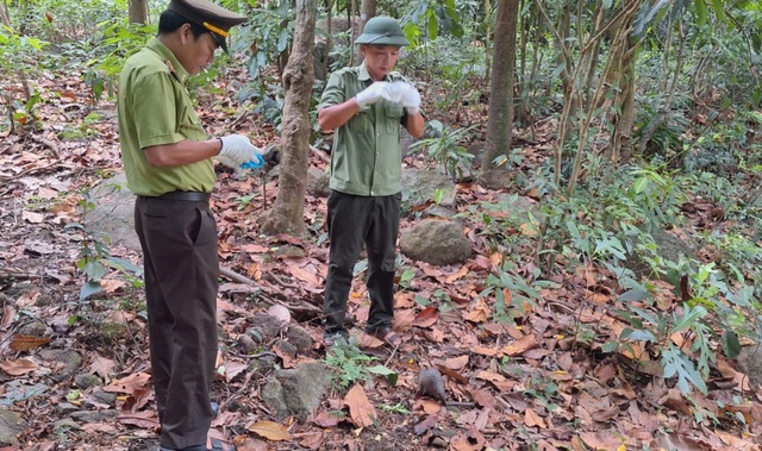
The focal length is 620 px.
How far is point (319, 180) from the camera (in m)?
5.859
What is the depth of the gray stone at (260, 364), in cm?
321.1
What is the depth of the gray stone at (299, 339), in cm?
351.2
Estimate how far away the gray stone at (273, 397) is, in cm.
300.4
